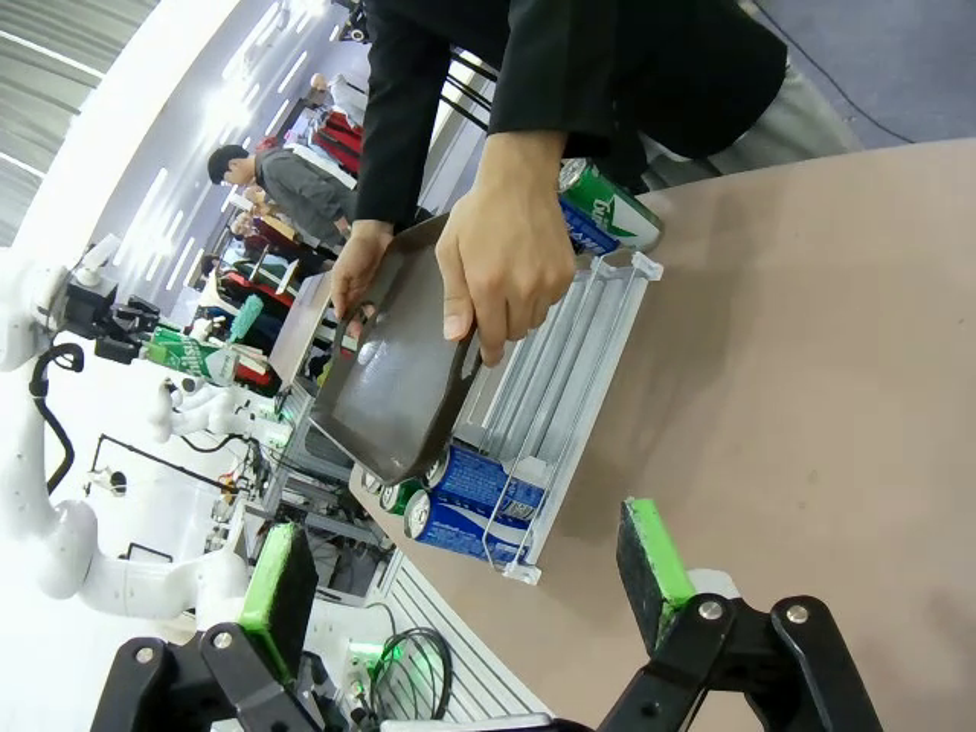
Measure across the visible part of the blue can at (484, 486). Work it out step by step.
Actual size: about 5.5 cm
Endpoints: (473, 510), (496, 462)
Apparent size = sqrt((496 - 473)^2 + (510 - 462)^2) = 53 px
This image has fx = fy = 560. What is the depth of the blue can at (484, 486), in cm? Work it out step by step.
Distance = focal length * actual size / apparent size = 560 * 5.5 / 53 = 58.1 cm
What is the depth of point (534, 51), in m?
0.361
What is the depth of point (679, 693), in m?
0.075
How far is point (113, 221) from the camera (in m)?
3.467
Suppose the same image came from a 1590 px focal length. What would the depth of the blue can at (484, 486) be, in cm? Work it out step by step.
Distance = focal length * actual size / apparent size = 1590 * 5.5 / 53 = 165.0 cm
